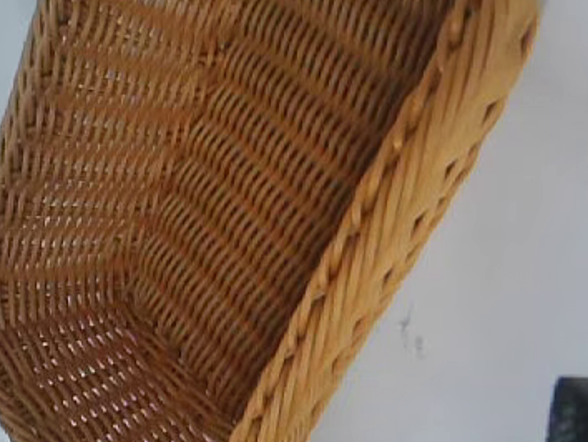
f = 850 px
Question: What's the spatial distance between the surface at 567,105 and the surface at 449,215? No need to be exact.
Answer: 2 inches

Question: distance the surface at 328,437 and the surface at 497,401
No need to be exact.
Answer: 3 inches

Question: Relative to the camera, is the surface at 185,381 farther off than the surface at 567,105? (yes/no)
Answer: yes

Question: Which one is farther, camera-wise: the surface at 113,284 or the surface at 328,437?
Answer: the surface at 113,284

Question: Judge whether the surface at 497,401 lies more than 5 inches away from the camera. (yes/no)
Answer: yes

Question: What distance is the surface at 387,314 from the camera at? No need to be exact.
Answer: 13 inches

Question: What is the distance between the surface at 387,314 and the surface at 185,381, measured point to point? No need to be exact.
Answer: 4 inches

